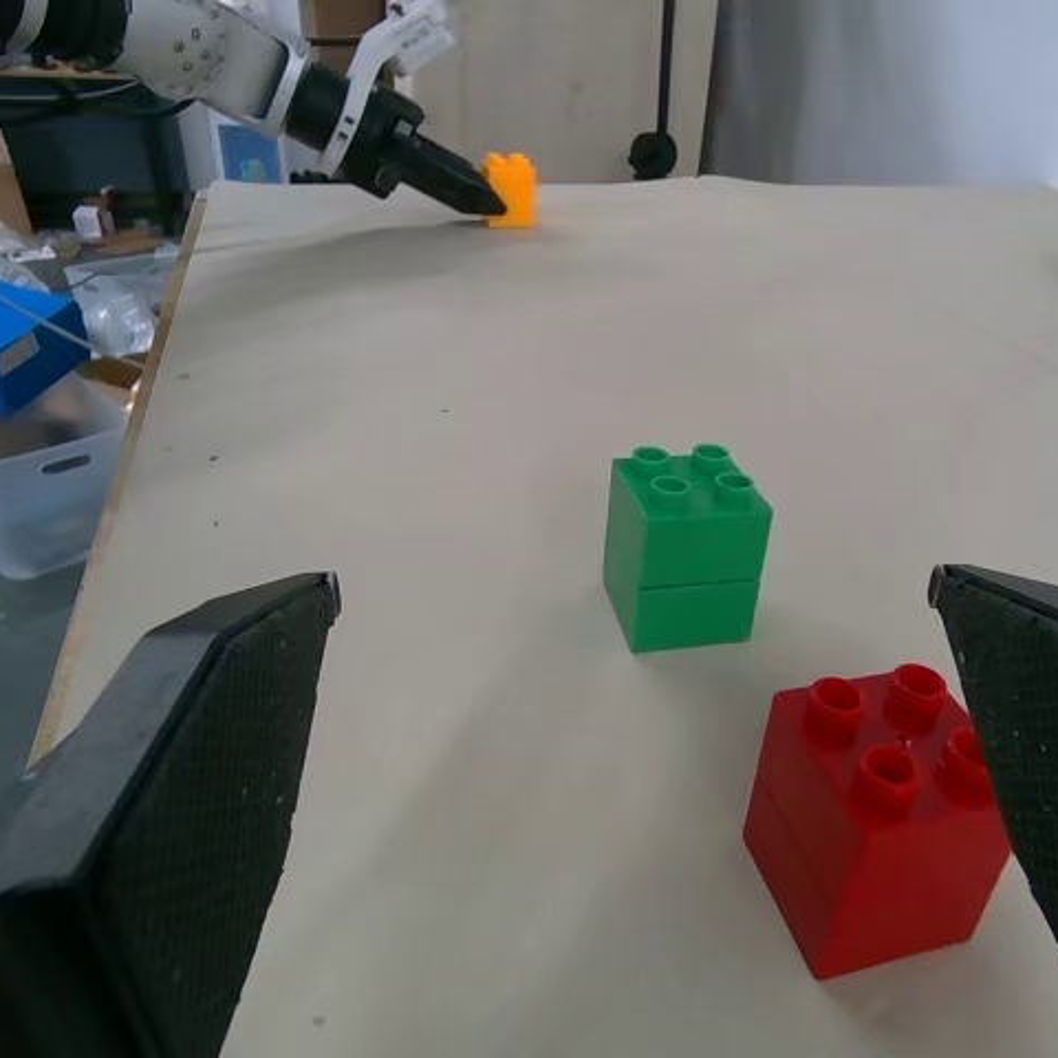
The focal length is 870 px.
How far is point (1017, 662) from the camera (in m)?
0.087
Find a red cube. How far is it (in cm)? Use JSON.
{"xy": [873, 827], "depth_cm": 12.8}
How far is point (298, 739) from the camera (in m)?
0.089
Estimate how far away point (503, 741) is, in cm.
19.1
